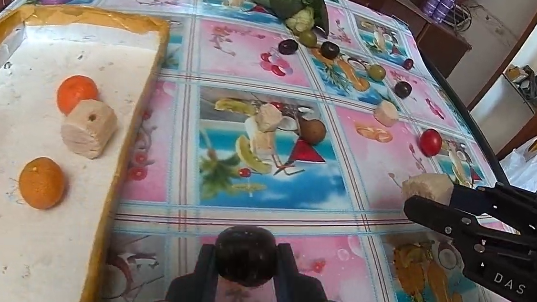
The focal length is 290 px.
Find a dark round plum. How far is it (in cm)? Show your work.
Position in the image: (244, 249)
Edges: (215, 258), (276, 255)
Apparent size = √((276 - 215)² + (258 - 255)²) = 61 px
True size ≈ 2.4 cm
Distance from the camera = focal length × true size / apparent size = 290 × 2.4 / 61 = 11.4 cm
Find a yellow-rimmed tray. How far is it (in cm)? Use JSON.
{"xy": [11, 280], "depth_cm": 12.8}
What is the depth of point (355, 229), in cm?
21.9
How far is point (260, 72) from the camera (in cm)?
30.5
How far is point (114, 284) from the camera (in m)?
0.151
